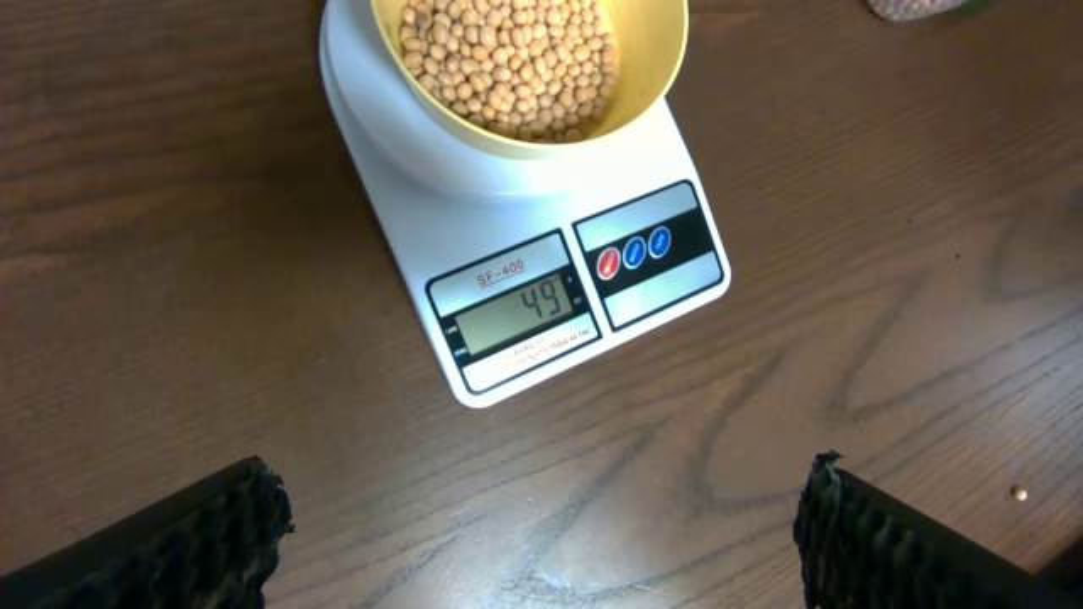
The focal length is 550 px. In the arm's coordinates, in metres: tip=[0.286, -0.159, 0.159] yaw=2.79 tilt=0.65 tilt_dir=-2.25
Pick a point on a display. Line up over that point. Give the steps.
Display: at (525, 310)
Spot straight below the gripper: (457, 429)
Error right in the image ≈ 0.027 m
Error up in the image ≈ 0.055 m
Image right, in the arm's axes = (cos(yaw), sin(yaw)) = (cos(2.79), sin(2.79)) = (-0.939, 0.344)
Image up, in the arm's axes = (-sin(yaw), cos(yaw)) = (-0.344, -0.939)
Move = error right × image right + error up × image up = 0.027 × (-0.939, 0.344) + 0.055 × (-0.344, -0.939) = (-0.044, -0.042) m
New position = tip + move = (0.286, -0.159) + (-0.044, -0.042) = (0.242, -0.201) m
Distance to move = √((-0.044)² + (-0.042)²) = 0.061 m
Lined up before the move (within 0.02 m)? 0.061 ≥ 0.02, so no
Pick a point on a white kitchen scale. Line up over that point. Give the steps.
White kitchen scale: at (559, 252)
Spot straight below the gripper: (457, 429)
Error right in the image ≈ 0.041 m
Error up in the image ≈ 0.082 m
Image right, in the arm's axes = (cos(yaw), sin(yaw)) = (cos(2.79), sin(2.79)) = (-0.939, 0.344)
Image up, in the arm's axes = (-sin(yaw), cos(yaw)) = (-0.344, -0.939)
Move = error right × image right + error up × image up = 0.041 × (-0.939, 0.344) + 0.082 × (-0.344, -0.939) = (-0.067, -0.063) m
New position = tip + move = (0.286, -0.159) + (-0.067, -0.063) = (0.219, -0.222) m
Distance to move = √((-0.067)² + (-0.063)²) = 0.092 m
Lined up before the move (within 0.02 m)? 0.092 ≥ 0.02, so no
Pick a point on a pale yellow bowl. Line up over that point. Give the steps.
Pale yellow bowl: at (637, 26)
Spot straight below the gripper: (457, 429)
Error right in the image ≈ 0.065 m
Error up in the image ≈ 0.175 m
Image right, in the arm's axes = (cos(yaw), sin(yaw)) = (cos(2.79), sin(2.79)) = (-0.939, 0.344)
Image up, in the arm's axes = (-sin(yaw), cos(yaw)) = (-0.344, -0.939)
Move = error right × image right + error up × image up = 0.065 × (-0.939, 0.344) + 0.175 × (-0.344, -0.939) = (-0.121, -0.142) m
New position = tip + move = (0.286, -0.159) + (-0.121, -0.142) = (0.165, -0.301) m
Distance to move = √((-0.121)² + (-0.142)²) = 0.187 m
Lined up before the move (within 0.02 m)? 0.187 ≥ 0.02, so no
